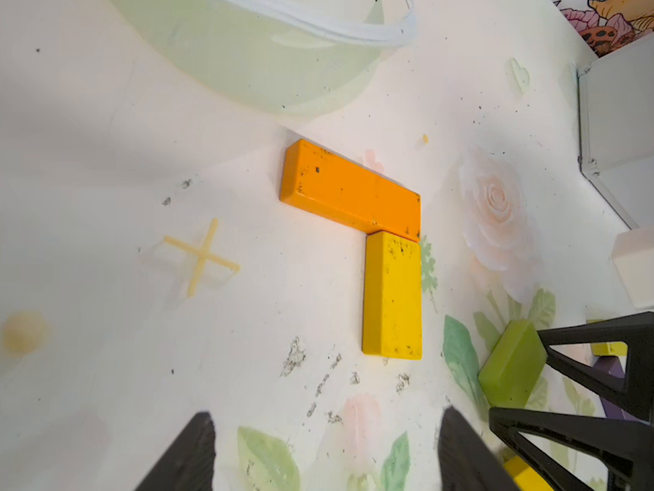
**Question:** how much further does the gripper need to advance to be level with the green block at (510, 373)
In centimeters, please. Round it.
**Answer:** 12 centimeters ahead.

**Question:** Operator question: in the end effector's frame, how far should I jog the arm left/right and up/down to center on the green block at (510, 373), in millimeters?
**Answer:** Shift 116 millimeters right and 117 millimeters down.

